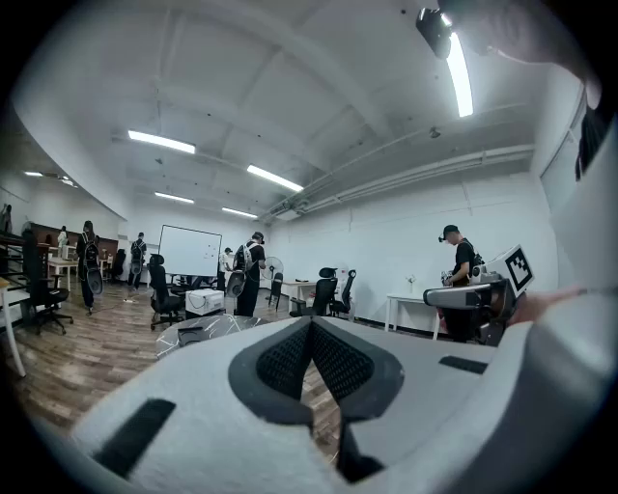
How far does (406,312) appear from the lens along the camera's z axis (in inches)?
89.97

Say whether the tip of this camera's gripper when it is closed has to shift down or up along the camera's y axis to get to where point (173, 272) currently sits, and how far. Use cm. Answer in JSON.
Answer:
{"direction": "down", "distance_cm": 46.9}

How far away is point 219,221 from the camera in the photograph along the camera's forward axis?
17.200 ft

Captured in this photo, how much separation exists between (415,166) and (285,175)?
10.635 feet

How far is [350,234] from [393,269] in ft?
4.414

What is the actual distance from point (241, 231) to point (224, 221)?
32.71 inches

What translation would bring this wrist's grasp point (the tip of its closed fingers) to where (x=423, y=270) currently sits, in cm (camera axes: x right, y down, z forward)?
(207.0, 40.9, 208.8)

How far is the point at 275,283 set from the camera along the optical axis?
3759 millimetres

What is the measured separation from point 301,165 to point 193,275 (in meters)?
3.527

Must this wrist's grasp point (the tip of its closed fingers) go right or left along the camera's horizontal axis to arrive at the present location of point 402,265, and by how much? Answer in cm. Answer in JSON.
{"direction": "right", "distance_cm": 181.2}

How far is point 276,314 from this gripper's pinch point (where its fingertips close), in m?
3.609

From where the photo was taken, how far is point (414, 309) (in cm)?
218.5

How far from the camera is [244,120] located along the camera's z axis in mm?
2094

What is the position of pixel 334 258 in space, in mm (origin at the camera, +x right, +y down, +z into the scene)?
(702, 345, 3781)

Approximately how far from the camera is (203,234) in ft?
8.639

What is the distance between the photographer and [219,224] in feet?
17.154

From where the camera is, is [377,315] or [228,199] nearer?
[377,315]

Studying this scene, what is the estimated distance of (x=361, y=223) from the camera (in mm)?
3343

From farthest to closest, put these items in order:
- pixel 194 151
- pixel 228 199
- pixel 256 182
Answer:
pixel 228 199, pixel 256 182, pixel 194 151

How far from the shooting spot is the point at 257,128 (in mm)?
2341

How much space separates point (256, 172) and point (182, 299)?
2.564 metres

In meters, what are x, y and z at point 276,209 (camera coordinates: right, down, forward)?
(-1.105, -1.248, 5.002)

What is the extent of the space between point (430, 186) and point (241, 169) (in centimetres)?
430.8

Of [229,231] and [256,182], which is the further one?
[229,231]

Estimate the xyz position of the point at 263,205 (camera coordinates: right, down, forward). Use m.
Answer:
(-1.760, -1.579, 5.479)

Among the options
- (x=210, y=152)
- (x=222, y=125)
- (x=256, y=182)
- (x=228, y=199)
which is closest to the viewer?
(x=222, y=125)

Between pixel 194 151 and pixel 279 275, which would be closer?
pixel 194 151
